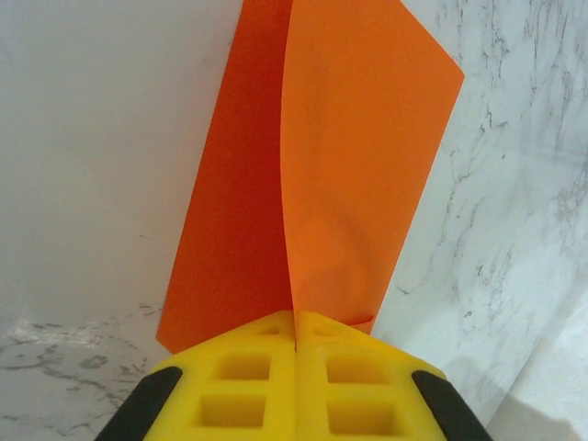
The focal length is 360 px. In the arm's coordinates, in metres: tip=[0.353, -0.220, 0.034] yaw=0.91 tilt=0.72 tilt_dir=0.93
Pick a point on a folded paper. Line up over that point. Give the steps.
Folded paper: at (354, 138)
Spot straight below the gripper: (251, 291)
Error right in the image ≈ 0.043 m
Error up in the image ≈ 0.040 m
Image right, in the arm's axes = (cos(yaw), sin(yaw)) = (cos(0.91), sin(0.91)) = (0.614, 0.790)
Image up, in the arm's axes = (-sin(yaw), cos(yaw)) = (-0.790, 0.614)
Move = error right * image right + error up * image up = 0.043 * (0.614, 0.790) + 0.040 * (-0.790, 0.614) = (-0.005, 0.059) m
New position = tip + move = (0.353, -0.220) + (-0.005, 0.059) = (0.348, -0.161) m
Length of the move = sqrt((-0.005)^2 + 0.059^2) = 0.059 m
Lined up before the move (within 0.02 m)? 0.059 >= 0.02, so no
